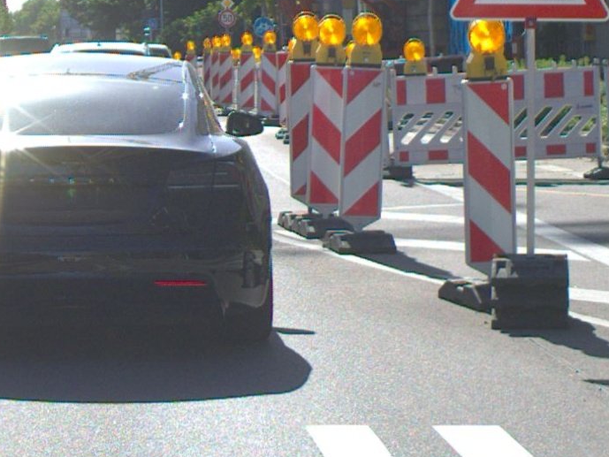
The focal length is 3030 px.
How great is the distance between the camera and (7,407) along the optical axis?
1262 centimetres

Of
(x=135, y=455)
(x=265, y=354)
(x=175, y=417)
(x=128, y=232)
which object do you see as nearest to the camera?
(x=135, y=455)

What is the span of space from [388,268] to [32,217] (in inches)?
263

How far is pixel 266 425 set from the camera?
39.9 feet

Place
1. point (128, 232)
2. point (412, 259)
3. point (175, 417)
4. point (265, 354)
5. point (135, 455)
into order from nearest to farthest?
point (135, 455) < point (175, 417) < point (128, 232) < point (265, 354) < point (412, 259)

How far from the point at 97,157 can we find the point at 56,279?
1.95 ft

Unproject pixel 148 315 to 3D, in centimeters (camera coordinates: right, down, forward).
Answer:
(-71, 39, 1376)

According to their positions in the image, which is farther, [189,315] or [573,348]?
[573,348]

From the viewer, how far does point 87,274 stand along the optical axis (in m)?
13.7

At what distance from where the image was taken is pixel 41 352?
14.8 meters

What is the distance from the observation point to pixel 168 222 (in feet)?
45.0

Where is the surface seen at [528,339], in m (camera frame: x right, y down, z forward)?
(1.15, 0.57, 15.72)

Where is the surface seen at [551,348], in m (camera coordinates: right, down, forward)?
(1.23, 0.59, 15.28)

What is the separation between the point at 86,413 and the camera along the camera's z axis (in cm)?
1245

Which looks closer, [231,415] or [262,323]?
[231,415]

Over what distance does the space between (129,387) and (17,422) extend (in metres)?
1.29

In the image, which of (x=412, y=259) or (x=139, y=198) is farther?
(x=412, y=259)

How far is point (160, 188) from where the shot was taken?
46.0 feet

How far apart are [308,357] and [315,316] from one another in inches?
75.6

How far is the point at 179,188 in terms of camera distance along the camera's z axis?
1398cm

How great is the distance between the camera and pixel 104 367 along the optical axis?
14.2 m

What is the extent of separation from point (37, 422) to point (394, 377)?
2.22m

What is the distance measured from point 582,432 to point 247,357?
2.78 m
